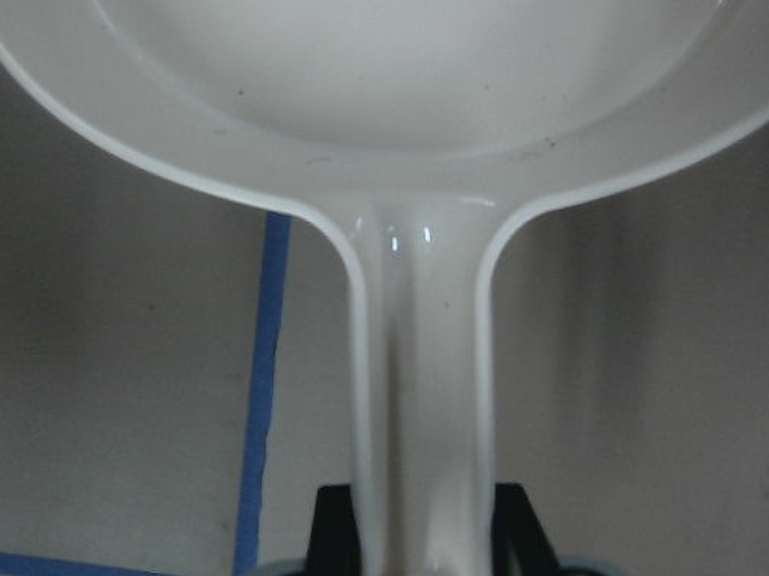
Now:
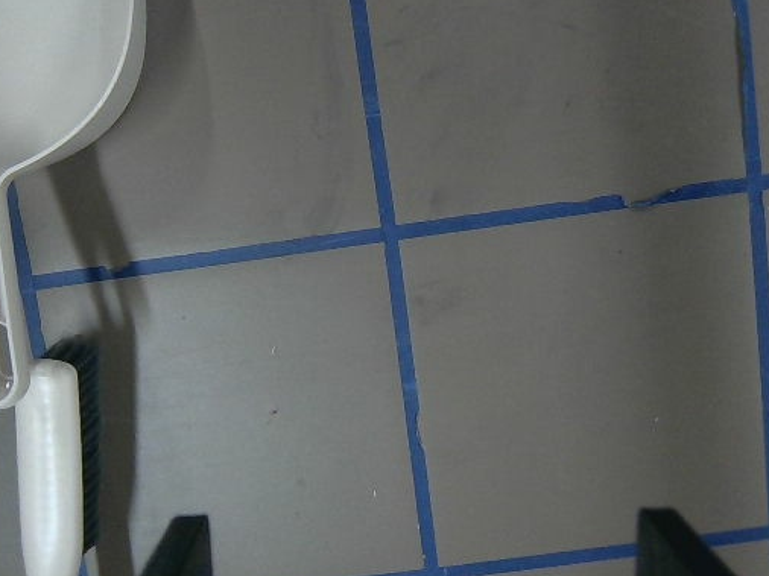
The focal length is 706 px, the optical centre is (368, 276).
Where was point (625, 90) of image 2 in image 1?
out of view
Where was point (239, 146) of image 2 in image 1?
[634, 475]
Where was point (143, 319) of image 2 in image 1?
out of view
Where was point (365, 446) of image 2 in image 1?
out of view
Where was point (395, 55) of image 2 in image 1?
out of view
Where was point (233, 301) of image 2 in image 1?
out of view
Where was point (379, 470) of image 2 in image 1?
out of view
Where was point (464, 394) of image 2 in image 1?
out of view
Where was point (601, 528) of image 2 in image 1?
out of view
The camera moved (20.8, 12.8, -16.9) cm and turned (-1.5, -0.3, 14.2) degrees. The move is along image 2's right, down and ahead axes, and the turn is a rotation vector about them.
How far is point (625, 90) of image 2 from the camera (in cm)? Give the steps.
Same point in image 1: out of view, so can't triangulate
Estimated depth ≈ 44.7 cm
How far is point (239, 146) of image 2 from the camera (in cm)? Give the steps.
Same point in image 1: (634, 475)
Lens distortion: small
Corrected for the turn = (634, 475) rotated by (1.5, 0.3, -14.2) degrees = (675, 384)
Parallax in x = 675 - 239 = 436 px
Pixels from centre = 675 - 368 = 307 px
Depth = (focal length · move right - pixels from centre · move ahead) / parallax = (706 · 20.8 - 307 · (-16.9)) / 436 = (14684.8 - (-5188.3)) / 436 = 19873.1 / 436 = 45.6 cm
